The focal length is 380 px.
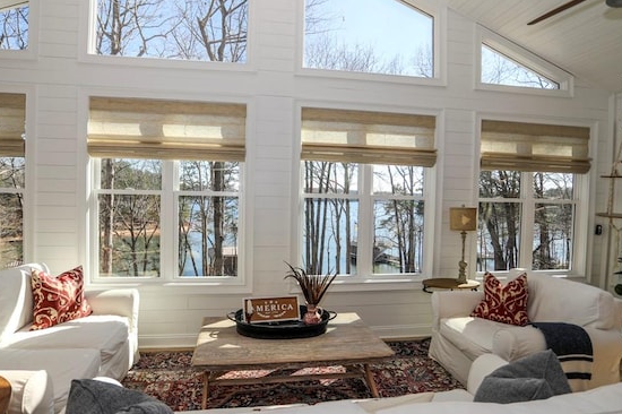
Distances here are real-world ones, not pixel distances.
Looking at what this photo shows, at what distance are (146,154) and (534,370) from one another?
11.3 ft

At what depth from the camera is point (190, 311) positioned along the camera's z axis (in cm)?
381

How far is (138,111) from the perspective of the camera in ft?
12.0

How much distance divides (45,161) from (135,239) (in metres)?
1.10

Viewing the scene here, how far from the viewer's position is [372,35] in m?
4.26

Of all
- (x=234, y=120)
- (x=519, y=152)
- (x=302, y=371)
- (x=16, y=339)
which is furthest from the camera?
(x=519, y=152)

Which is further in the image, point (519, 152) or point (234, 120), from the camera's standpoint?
point (519, 152)

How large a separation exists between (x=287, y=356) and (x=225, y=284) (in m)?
1.57

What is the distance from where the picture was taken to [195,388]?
2.92m

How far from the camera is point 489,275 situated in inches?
138

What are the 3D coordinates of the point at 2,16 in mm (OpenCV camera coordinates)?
(-2951, -1825, 3498)

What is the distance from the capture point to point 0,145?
134 inches

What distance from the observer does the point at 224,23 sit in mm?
3899

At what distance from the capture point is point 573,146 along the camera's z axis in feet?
15.5

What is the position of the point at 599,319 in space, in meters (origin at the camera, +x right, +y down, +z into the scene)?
(2.02, 0.79, 2.80)

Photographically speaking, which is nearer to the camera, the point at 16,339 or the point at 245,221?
the point at 16,339

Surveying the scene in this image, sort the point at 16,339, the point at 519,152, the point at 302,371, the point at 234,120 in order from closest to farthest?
the point at 16,339 < the point at 302,371 < the point at 234,120 < the point at 519,152

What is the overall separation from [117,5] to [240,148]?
191cm

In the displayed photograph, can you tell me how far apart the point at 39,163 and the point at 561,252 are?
5882 millimetres

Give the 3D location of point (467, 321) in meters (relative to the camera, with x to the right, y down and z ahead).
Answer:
(1.31, 0.96, 3.28)

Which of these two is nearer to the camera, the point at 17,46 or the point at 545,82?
the point at 17,46

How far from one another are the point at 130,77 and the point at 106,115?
0.44 metres

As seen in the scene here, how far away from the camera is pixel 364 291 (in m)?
4.19
